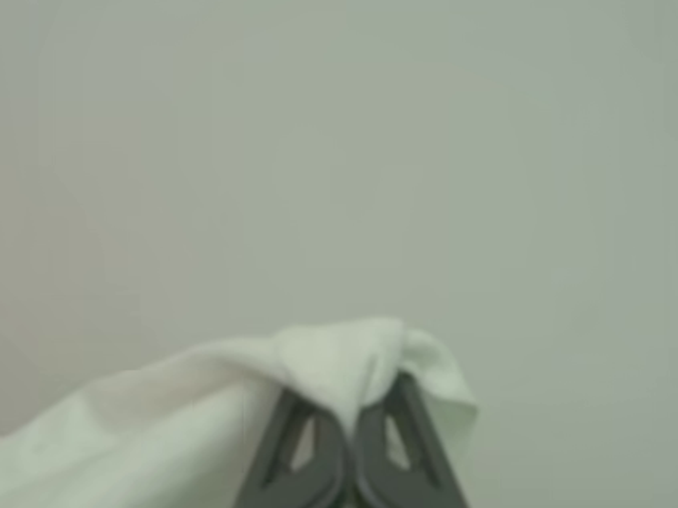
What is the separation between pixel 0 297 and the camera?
0.897 ft

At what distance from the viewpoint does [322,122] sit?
0.798ft

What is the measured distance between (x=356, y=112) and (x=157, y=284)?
0.09 metres

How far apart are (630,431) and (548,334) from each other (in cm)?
4.1

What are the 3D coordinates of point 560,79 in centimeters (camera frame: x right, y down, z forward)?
(6.3, -5.0, 22.8)

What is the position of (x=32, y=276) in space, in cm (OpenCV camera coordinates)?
(-10.6, 0.7, 27.0)

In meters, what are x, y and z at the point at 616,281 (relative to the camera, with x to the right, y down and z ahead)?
(0.082, 0.008, 0.233)

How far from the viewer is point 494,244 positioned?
239mm

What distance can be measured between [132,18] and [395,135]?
0.09m

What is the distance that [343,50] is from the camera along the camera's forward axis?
0.24m

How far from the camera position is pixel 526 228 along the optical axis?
0.24 metres

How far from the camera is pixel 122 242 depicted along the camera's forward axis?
26.1 centimetres

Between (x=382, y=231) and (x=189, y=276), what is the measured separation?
0.07 meters

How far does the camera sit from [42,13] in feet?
0.84

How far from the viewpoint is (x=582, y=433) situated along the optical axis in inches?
9.55

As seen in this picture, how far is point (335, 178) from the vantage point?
0.804 feet
